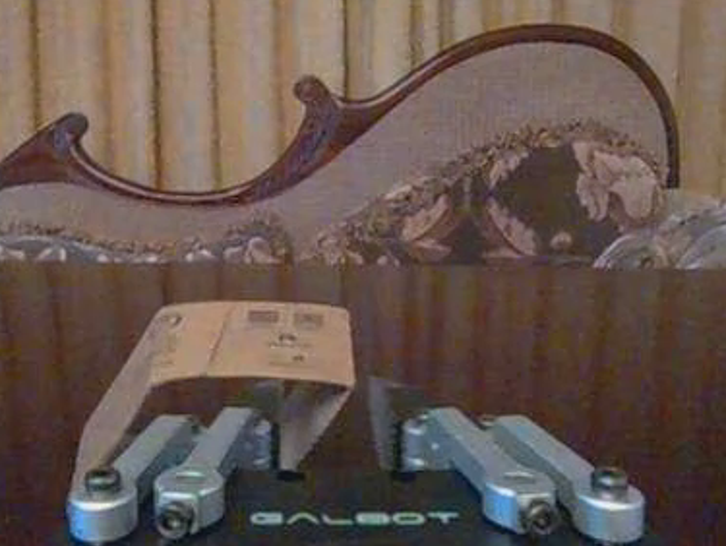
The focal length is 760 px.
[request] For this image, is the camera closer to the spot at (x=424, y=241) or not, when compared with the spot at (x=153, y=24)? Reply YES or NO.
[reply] YES
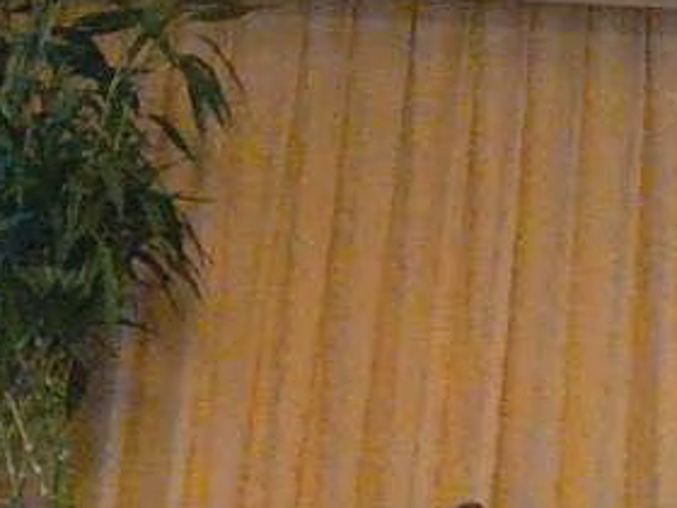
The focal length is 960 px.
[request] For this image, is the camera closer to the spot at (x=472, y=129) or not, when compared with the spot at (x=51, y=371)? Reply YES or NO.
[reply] NO
